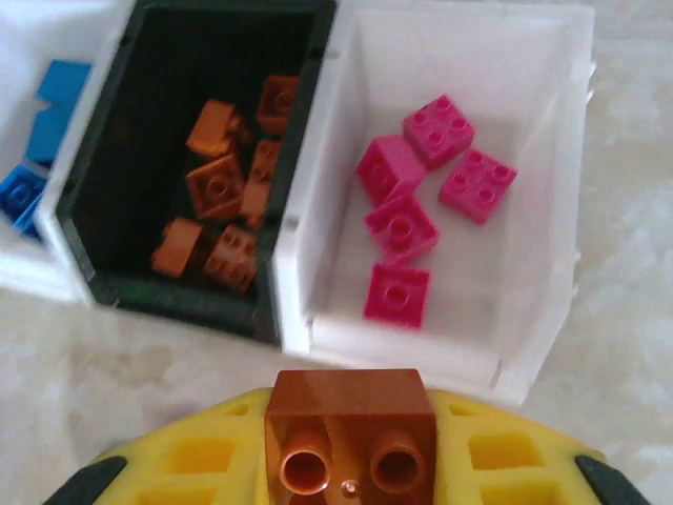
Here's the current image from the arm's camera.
* **direct distance the point at (x=165, y=167)–the point at (x=345, y=371) (cm):** 23.4
* **Euclidean the point at (x=660, y=347)–the point at (x=63, y=455) (cm):** 35.4
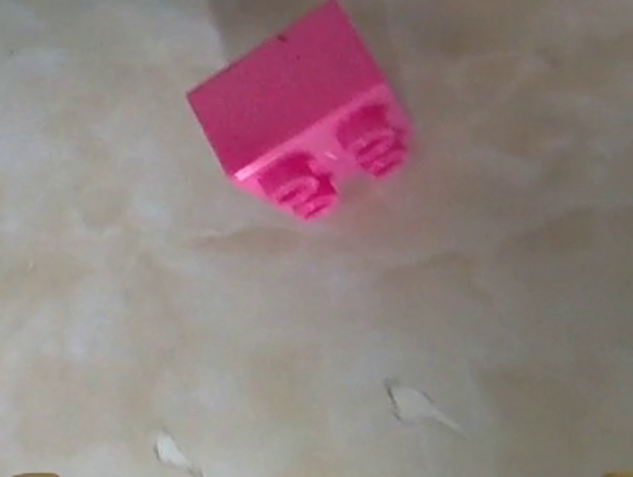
* **direct distance the point at (x=566, y=59)–the point at (x=407, y=94) (cm):** 3.2
* **Euclidean the point at (x=361, y=231)–the point at (x=548, y=206) (cm):** 3.7
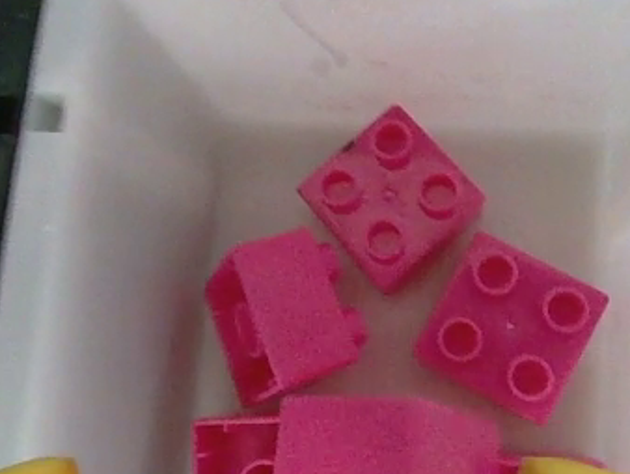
* **direct distance the point at (x=565, y=223)–the point at (x=301, y=353) (cm):** 7.5
* **Euclidean the point at (x=43, y=144)–the point at (x=547, y=387) (cm):** 10.9
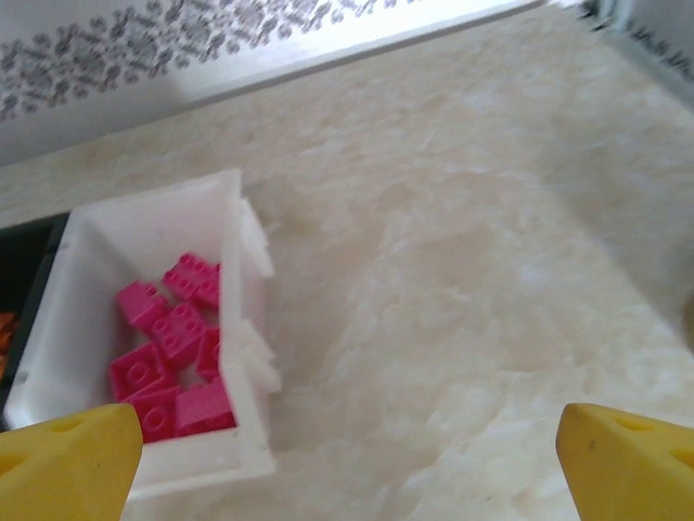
* **direct distance the point at (x=461, y=485)–the point at (x=245, y=144) (cm):** 35.3
* **Euclidean the point at (x=95, y=312)–the point at (x=382, y=480) (cm):** 20.7
